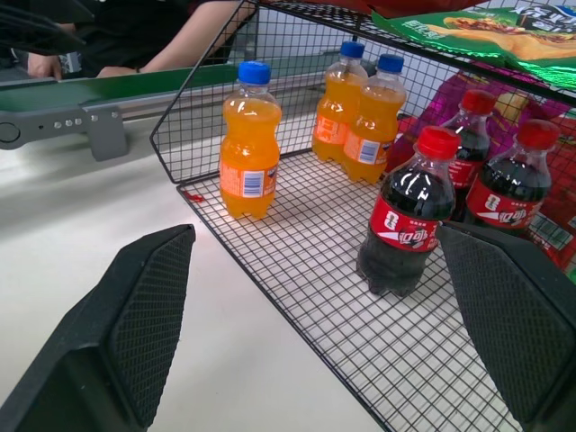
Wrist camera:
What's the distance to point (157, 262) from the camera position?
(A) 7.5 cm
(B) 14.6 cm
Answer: A
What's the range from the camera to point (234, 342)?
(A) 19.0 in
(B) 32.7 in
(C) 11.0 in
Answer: C
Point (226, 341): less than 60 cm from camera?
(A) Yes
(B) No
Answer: A
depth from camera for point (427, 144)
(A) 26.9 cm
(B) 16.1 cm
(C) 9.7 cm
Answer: A
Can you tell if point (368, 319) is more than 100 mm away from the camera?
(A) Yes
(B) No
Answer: A
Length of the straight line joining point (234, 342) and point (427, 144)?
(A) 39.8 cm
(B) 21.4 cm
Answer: B
